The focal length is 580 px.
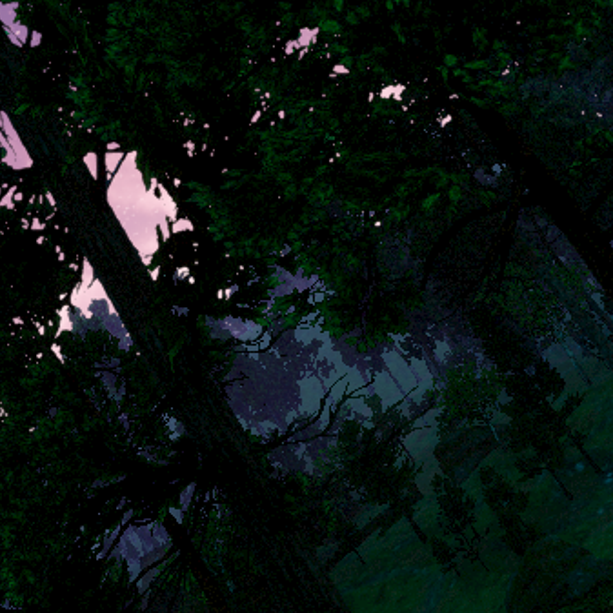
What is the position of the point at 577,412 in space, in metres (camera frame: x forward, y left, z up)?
(59.95, -26.77, -10.18)

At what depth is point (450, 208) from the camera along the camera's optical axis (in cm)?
566

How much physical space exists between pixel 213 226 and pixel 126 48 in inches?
111

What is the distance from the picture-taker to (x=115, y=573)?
72736 millimetres

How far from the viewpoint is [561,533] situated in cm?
4477

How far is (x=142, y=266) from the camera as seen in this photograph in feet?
54.8

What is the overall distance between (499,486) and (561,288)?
71.1 ft

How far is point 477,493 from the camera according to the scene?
6042 cm

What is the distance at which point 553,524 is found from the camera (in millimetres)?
46666

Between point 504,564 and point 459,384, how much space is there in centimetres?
2147

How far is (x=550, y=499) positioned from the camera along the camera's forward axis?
167 feet

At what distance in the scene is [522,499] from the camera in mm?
46620

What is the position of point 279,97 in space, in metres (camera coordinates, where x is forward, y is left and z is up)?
(9.12, 0.46, 3.40)

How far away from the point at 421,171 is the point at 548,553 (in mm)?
29496

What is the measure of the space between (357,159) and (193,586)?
71.5 metres

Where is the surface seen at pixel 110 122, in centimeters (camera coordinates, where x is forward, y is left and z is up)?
(787, 277, 259)

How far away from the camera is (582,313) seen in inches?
2278
